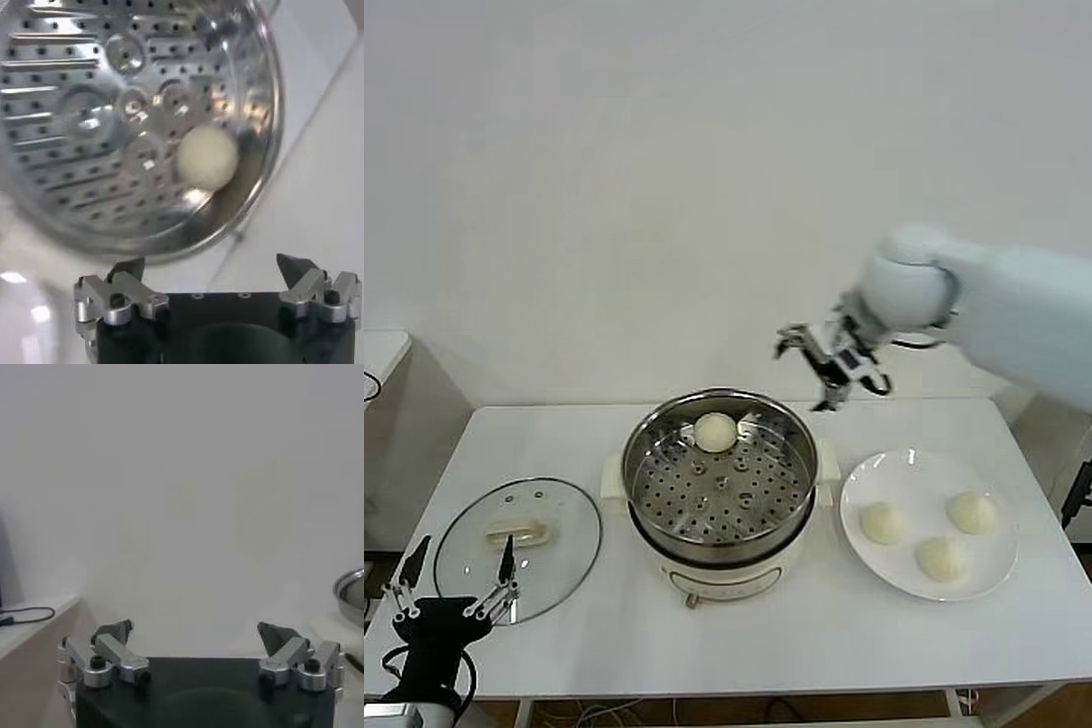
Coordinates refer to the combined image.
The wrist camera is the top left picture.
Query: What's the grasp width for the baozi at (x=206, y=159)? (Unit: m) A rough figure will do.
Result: About 0.07 m.
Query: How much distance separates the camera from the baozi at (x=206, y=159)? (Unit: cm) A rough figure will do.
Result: About 37 cm.
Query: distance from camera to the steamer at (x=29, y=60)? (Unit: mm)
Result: About 290 mm.
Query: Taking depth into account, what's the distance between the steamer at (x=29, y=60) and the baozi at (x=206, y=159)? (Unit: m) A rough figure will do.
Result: About 0.20 m.
